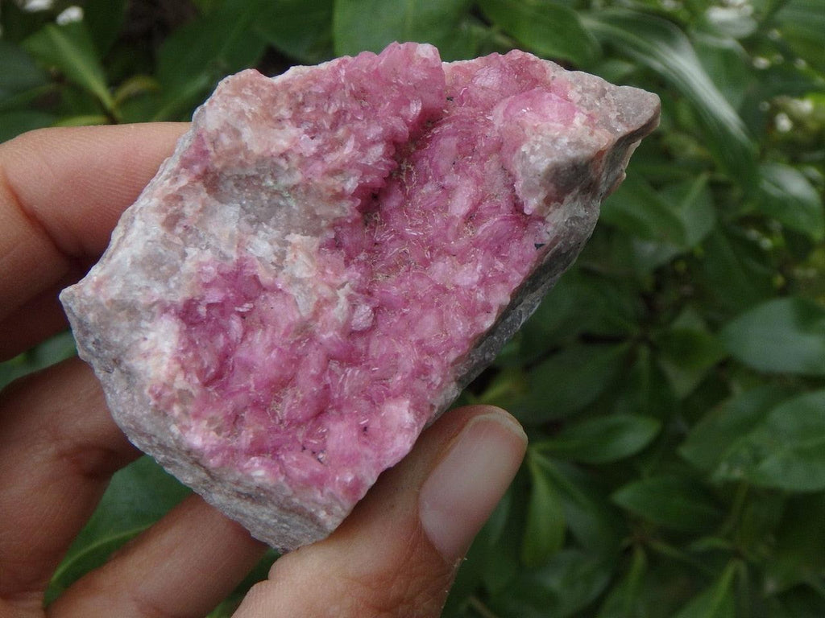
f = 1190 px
Estimate depth: the green leaf at (684, 78). (in m) Answer: 0.271
